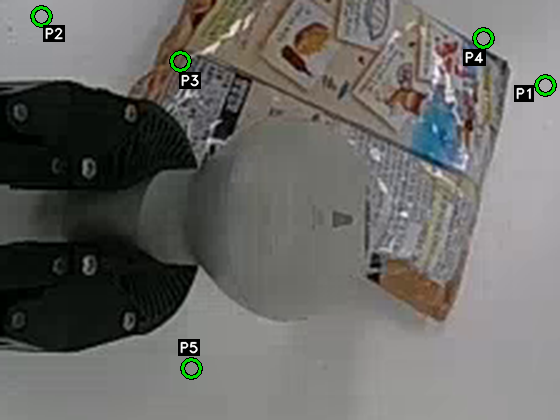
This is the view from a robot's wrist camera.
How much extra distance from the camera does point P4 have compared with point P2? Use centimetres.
6.8
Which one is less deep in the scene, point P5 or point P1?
point P5
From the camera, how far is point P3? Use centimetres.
26.5
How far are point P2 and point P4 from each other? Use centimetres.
26.8
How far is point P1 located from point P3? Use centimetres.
25.6
